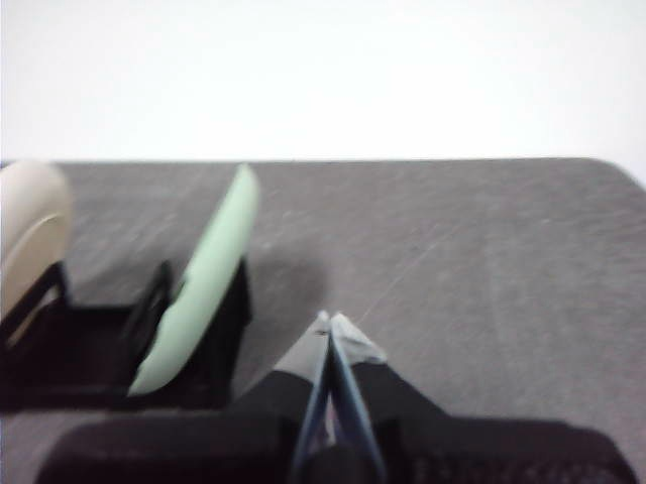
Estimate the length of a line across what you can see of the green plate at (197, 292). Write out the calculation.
Real span ≈ 17.2 cm
Edges: (152, 392), (256, 179)
Span in pixels = √((256 - 152)² + (392 - 179)²) = 237 px
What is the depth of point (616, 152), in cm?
80.1
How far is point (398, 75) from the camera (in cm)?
74.2
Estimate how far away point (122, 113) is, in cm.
78.1
